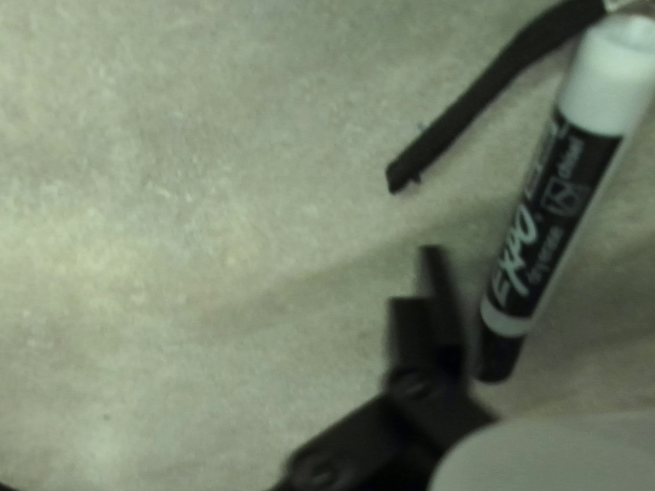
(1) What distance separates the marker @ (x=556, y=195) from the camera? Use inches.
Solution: 5.9 in.
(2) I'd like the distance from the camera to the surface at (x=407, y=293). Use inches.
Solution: 7.9 in.
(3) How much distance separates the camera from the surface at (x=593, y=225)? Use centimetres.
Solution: 18.3 cm.
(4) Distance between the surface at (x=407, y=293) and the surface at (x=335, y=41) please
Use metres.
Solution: 0.087 m.
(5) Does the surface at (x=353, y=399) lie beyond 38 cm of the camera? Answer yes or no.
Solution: No.
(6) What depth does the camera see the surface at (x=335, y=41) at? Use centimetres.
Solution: 13.7 cm.
